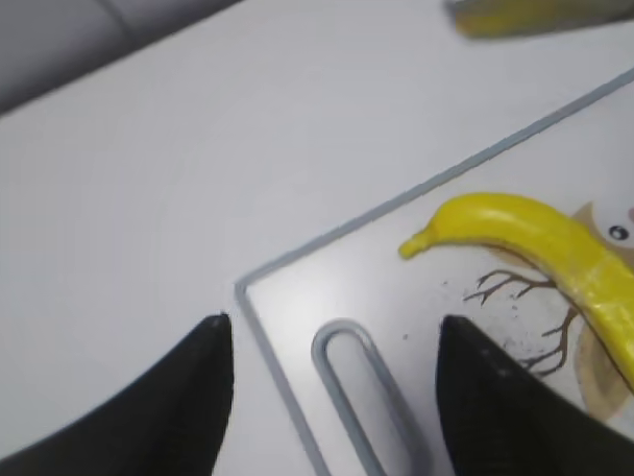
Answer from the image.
Question: How far into the scene is the surface at x=371, y=117, counting from the camera (inches)?
Answer: 14.7 inches.

Question: quick q: the surface at x=241, y=224 farther from cam than the surface at x=560, y=318?
Answer: Yes.

Question: What's the additional depth of the surface at x=461, y=97 compared with the surface at x=560, y=214 (inches)?
Answer: 2.5 inches.

Question: Could you tell me how far apart the surface at x=461, y=97 and the surface at x=222, y=229 really are (inches)?
Answer: 7.7 inches.

Question: what's the real distance the surface at x=297, y=71 to the surface at x=560, y=318
[inches]
Answer: 10.0 inches.

Question: In this picture, how far from the camera is the surface at x=222, y=229 (inches)?
Answer: 14.5 inches.

